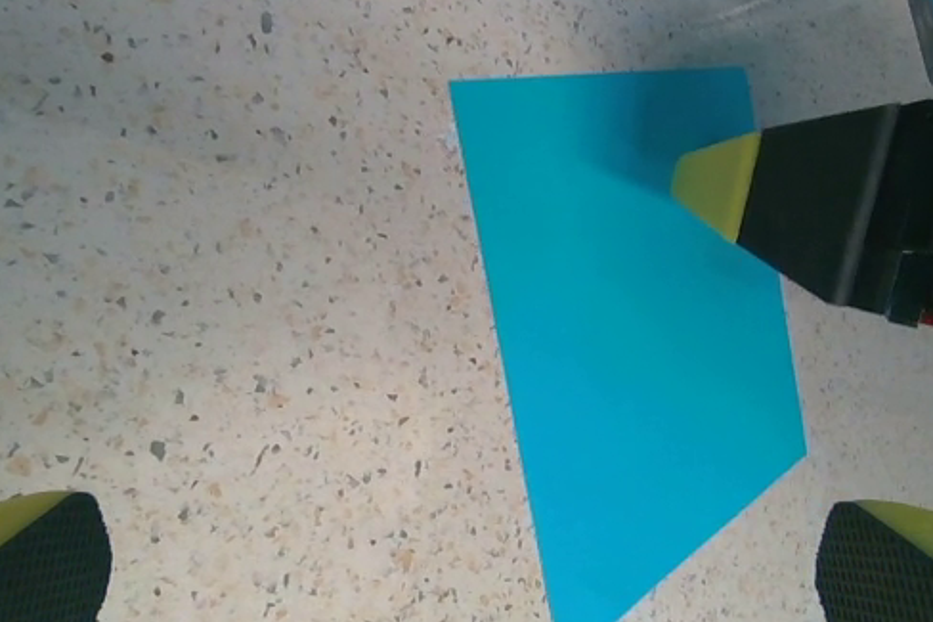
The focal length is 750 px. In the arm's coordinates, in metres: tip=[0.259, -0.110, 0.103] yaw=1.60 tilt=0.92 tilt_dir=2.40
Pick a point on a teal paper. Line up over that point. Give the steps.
Teal paper: at (649, 368)
Going straight down, the gripper lands at: (172, 454)
Error right in the picture ≈ 0.180 m
Error up in the picture ≈ 0.018 m
Picture right, in the arm's axes = (cos(yaw), sin(yaw)) = (cos(1.60), sin(1.60)) = (-0.029, 1.000)
Picture up, in the arm's axes = (-sin(yaw), cos(yaw)) = (-1.000, -0.029)
Move = error right × picture right + error up × picture up = 0.180 × (-0.029, 1.000) + 0.018 × (-1.000, -0.029) = (-0.023, 0.179) m
New position = tip + move = (0.259, -0.110) + (-0.023, 0.179) = (0.236, 0.069) m
Length of the move = √((-0.023)² + 0.179²) = 0.180 m
Already lined up (within 0.02 m)? 0.180 ≥ 0.02, so no
